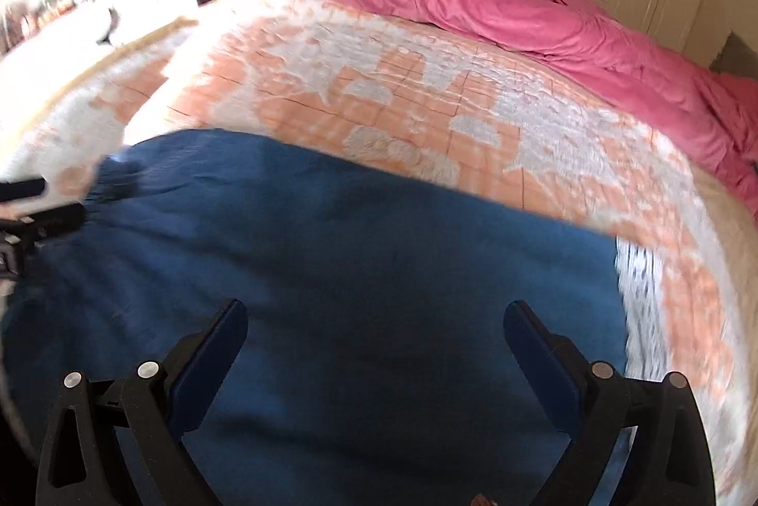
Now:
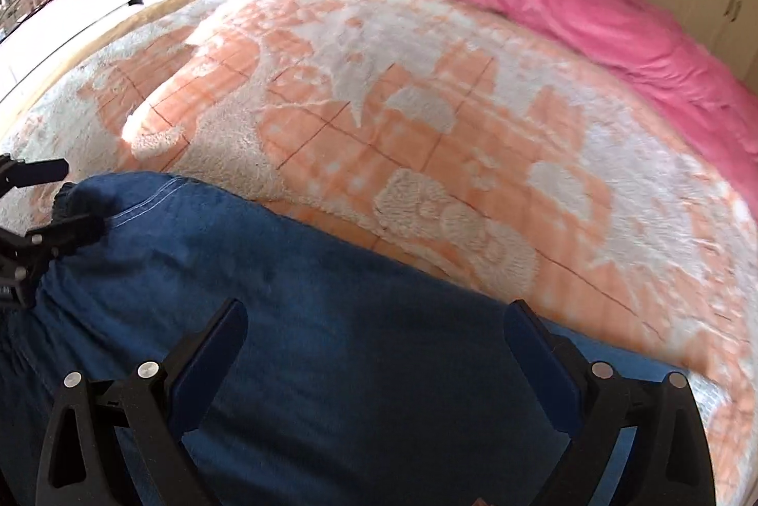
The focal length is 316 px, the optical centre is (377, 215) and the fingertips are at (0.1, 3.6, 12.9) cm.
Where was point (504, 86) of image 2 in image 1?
[430, 73]
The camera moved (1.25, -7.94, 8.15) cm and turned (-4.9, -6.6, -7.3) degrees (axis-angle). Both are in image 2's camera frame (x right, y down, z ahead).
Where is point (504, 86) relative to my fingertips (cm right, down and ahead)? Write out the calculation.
Same point in image 1: (430, 73)
Lens distortion: large, but it has little effect on this depth
Without the rotation = (430, 73) rotated by (4.9, 6.6, 7.3) degrees = (492, 45)
Parallax in y = 45 - 86 = -41 px
Pixels from centre = 45 - 215 = -170 px
Depth = (focal length * move down - pixels from centre * move ahead) / parallax = (316 * (-7.94) - (-170) * 8.15) / (-41) = (-2509.04 - (-1385.5)) / (-41) = -1123.54 / (-41) = 27.4 cm
Right of the camera ≈ 12.5 cm
Down from the camera ≈ -12.6 cm
From the fingertips = (right, down, depth) - fingertips = (12.5, -12.6, 27.4) - (0.1, 3.6, 12.9) = (12.4, -16.2, 14.5) cm
Between the fingers? no
